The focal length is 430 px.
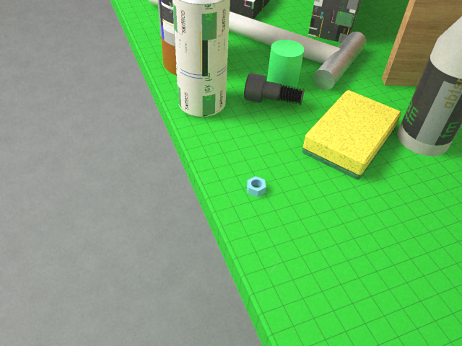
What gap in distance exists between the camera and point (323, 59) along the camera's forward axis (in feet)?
1.762

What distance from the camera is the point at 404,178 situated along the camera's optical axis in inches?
16.44

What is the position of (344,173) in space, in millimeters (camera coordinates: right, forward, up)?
(111, 416, 0)

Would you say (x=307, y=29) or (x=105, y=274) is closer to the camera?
(x=307, y=29)

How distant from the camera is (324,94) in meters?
0.507

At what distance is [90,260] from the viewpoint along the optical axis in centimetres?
116.7

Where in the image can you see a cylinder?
[285, 63]

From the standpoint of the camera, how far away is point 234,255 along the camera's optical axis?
0.349m

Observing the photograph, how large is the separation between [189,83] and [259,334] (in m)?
0.248

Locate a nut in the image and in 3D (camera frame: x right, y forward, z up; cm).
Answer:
(255, 189), at (2.2, 38.7, -1.5)

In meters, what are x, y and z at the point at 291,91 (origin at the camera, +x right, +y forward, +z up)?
(0.066, 0.470, 0.089)

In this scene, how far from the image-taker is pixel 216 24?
389 mm

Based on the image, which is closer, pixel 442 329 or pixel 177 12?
pixel 442 329

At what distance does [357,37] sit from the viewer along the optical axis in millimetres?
552

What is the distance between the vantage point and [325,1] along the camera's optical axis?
56.1 centimetres

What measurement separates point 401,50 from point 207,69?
23.1cm

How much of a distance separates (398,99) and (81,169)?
112.8 cm

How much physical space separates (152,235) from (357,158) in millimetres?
923

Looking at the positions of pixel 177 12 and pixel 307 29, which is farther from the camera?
pixel 307 29
